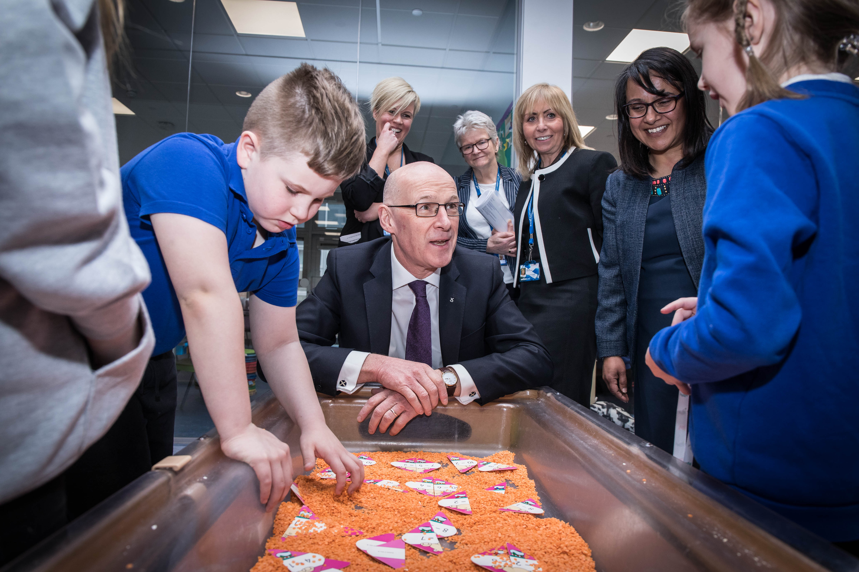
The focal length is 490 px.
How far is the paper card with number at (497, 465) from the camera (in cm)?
106.5
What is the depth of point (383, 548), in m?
0.733
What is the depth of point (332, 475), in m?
1.009
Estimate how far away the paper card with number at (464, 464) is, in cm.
108.5
